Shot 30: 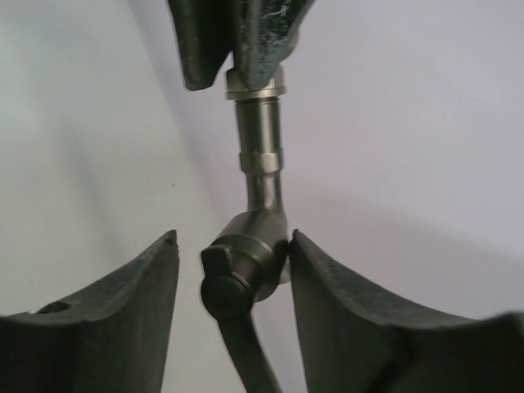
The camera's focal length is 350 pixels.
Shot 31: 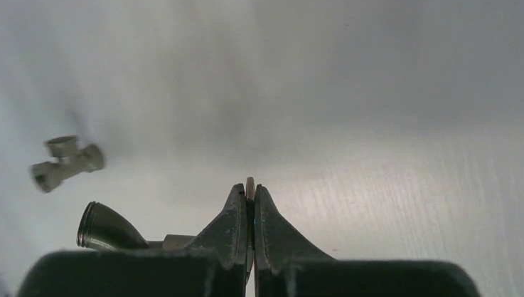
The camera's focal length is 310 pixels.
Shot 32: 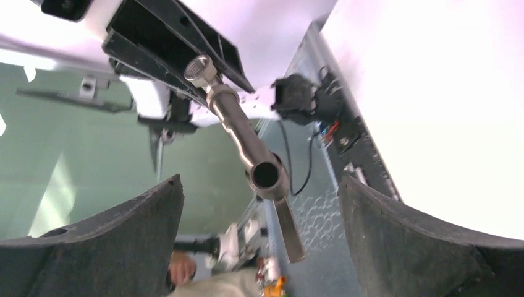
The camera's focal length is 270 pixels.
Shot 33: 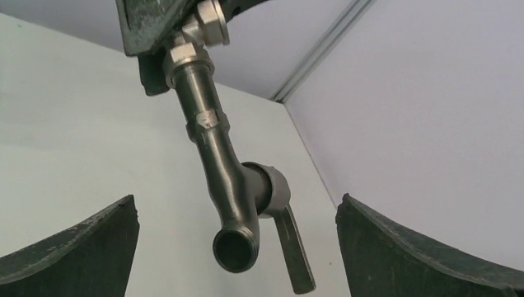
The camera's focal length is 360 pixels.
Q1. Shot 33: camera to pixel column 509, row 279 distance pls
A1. 7.1 cm

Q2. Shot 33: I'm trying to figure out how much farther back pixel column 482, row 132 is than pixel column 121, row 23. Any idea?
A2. 48.1 cm

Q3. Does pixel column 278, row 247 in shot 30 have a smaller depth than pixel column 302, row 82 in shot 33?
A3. yes

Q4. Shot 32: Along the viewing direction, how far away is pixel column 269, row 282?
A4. 75.0 cm

